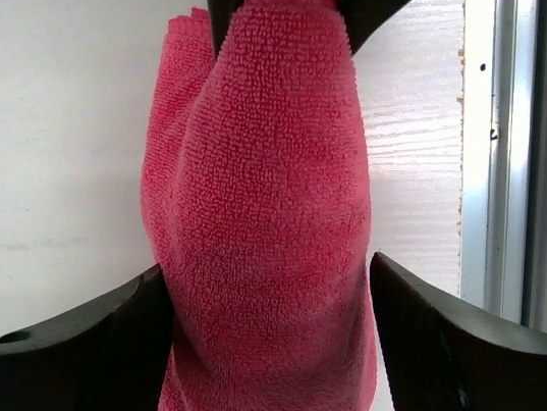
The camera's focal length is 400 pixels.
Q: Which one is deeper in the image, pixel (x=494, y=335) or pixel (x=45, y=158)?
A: pixel (x=45, y=158)
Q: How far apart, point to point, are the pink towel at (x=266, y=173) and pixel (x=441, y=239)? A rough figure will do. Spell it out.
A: eleven centimetres
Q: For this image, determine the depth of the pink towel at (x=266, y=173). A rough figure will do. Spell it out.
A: ten centimetres
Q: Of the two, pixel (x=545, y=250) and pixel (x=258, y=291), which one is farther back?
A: pixel (x=545, y=250)
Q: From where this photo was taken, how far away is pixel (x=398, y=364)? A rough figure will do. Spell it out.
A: eleven centimetres
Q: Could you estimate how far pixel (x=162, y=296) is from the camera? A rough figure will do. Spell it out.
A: thirteen centimetres
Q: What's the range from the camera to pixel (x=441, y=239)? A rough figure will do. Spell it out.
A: seventeen centimetres
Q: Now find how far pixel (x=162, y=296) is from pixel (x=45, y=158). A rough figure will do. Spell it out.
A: ten centimetres
